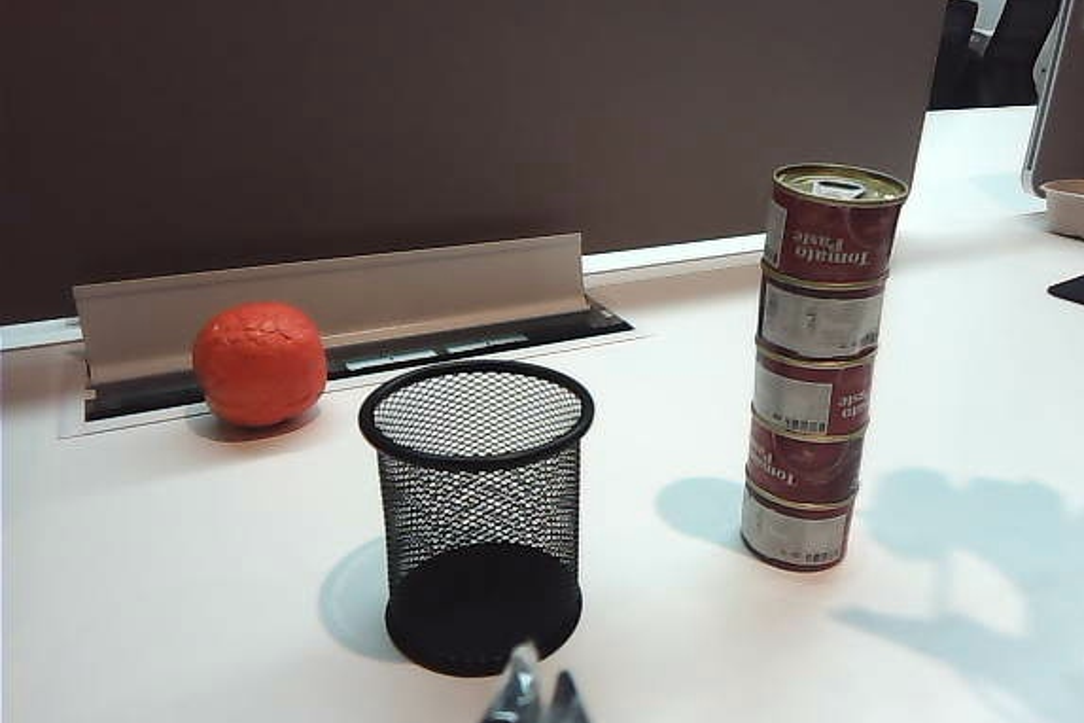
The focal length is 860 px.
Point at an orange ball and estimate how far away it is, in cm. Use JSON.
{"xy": [260, 364], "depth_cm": 48.2}
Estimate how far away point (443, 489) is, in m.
0.308
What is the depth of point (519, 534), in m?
0.328
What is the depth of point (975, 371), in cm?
62.7
